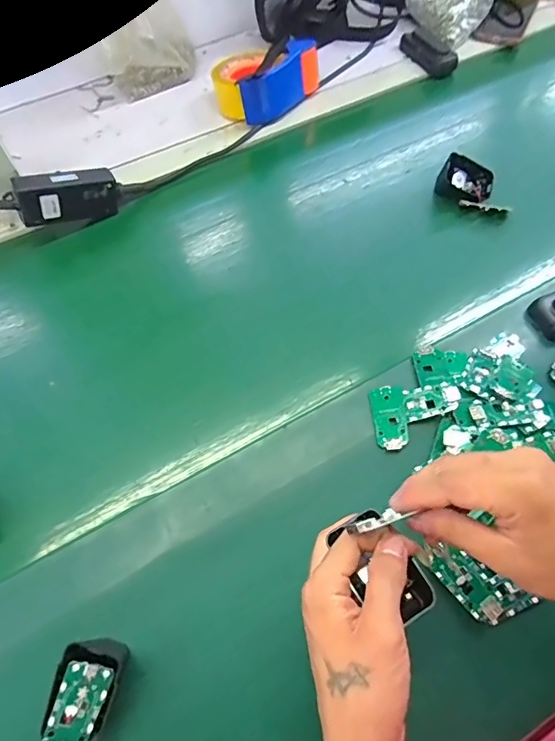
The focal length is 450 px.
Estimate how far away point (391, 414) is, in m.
0.43
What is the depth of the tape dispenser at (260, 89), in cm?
67.4
